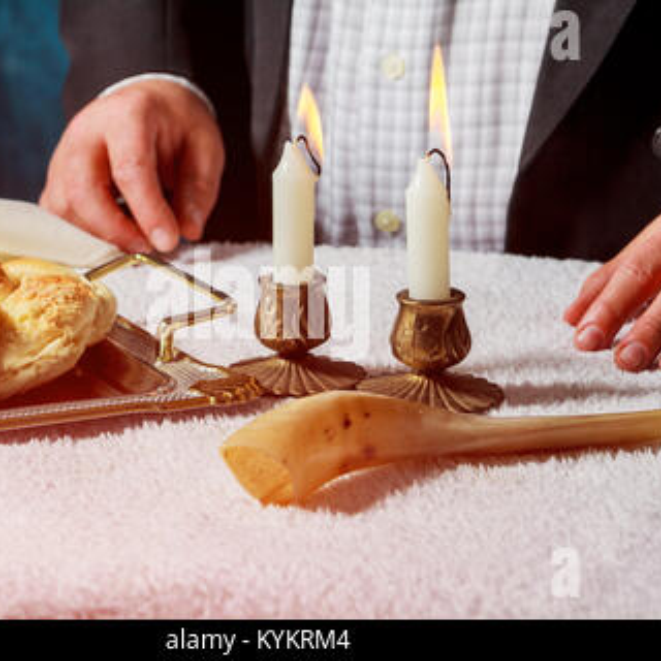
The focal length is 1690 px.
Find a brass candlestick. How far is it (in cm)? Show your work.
Position in the image: (432, 358)
Opposite edges: (401, 292), (461, 412)
Size in pixels = sqrt((461 - 401)^2 + (412 - 292)^2) = 134 px
Physical size: about 6.6 cm
Depth = focal length * physical size / size in pixels = 1690 * 6.6 / 134 = 83.2 cm
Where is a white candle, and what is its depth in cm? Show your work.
Position in the image: (294, 217)
Opposite edges: (292, 143), (294, 284)
Size in pixels = sqrt((294 - 292)^2 + (284 - 143)^2) = 141 px
Physical size: about 7.1 cm
Depth = focal length * physical size / size in pixels = 1690 * 7.1 / 141 = 85.1 cm
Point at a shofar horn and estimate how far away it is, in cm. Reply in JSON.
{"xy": [407, 434], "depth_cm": 75.2}
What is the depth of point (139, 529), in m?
0.704
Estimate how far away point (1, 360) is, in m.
0.809
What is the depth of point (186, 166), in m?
1.222
